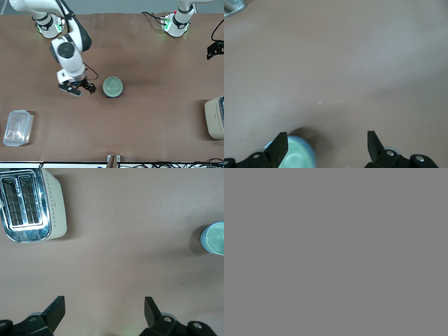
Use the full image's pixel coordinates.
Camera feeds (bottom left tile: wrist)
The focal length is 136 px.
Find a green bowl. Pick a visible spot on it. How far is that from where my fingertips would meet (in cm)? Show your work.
Where the fingertips would meet: at (104, 304), depth ≈ 16.4 cm
Green bowl: at (216, 240), depth ≈ 59.1 cm
Forward = object depth - fingertip depth = 59.1 - 16.4 = 42.7 cm
Right of the fingertips ≈ 46.5 cm
Down from the fingertips ≈ -12.0 cm
Total distance = sqrt(forward^2 + right^2 + down^2) = sqrt(42.7^2 + 46.5^2 + (-12.0)^2) = 64.3 cm
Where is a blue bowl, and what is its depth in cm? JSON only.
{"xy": [203, 236], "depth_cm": 56.8}
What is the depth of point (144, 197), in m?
0.575
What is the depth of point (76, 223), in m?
0.595
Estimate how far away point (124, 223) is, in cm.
59.6
